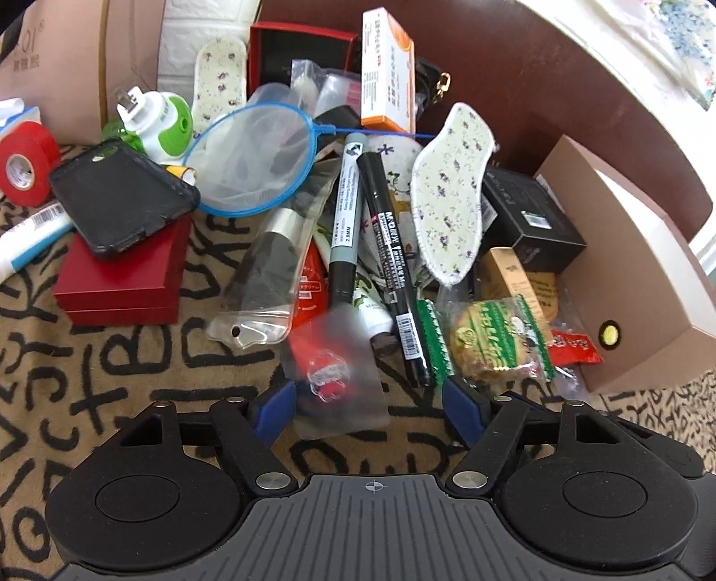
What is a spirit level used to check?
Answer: It checks whether a surface is perfectly horizontal or vertical.
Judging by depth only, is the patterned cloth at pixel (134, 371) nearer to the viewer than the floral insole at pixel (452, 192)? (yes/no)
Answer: Yes
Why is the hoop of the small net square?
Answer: It isn't square; it's round.
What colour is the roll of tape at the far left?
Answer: Red.
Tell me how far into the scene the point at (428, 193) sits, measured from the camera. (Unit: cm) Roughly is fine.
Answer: 21 cm
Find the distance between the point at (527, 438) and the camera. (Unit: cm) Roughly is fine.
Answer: 8 cm
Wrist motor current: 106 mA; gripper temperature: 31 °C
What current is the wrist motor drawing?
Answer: The wrist motor is drawing 106 mA.
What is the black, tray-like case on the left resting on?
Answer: A dark red box.
